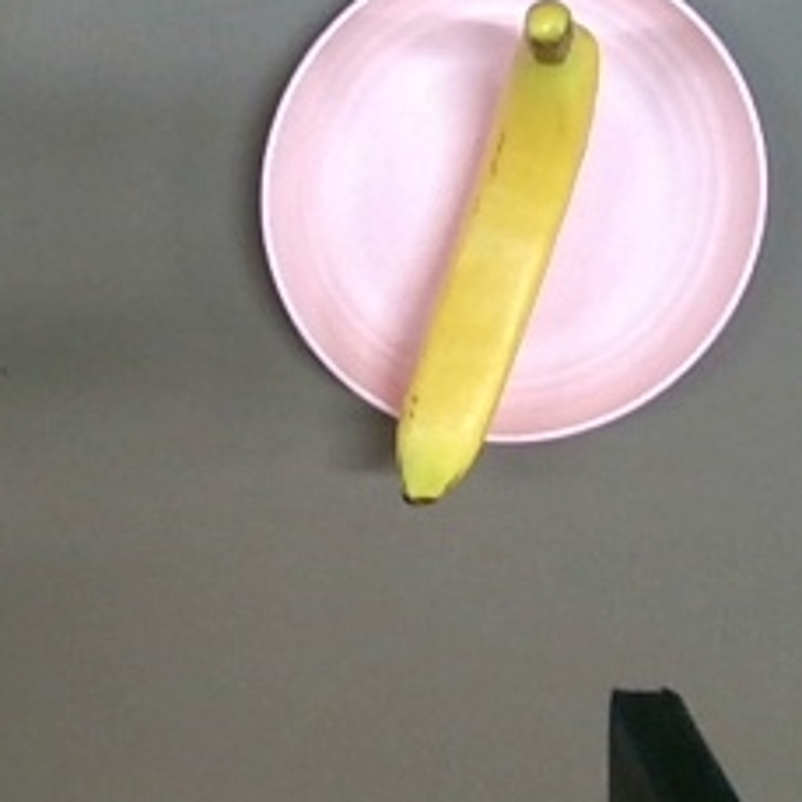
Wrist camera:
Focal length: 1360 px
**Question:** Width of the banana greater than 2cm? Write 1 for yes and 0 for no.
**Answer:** 1

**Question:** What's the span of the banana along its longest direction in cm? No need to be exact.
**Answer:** 19cm

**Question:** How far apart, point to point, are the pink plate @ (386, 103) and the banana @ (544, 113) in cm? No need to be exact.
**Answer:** 6cm

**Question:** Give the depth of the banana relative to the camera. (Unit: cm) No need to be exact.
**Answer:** 51cm

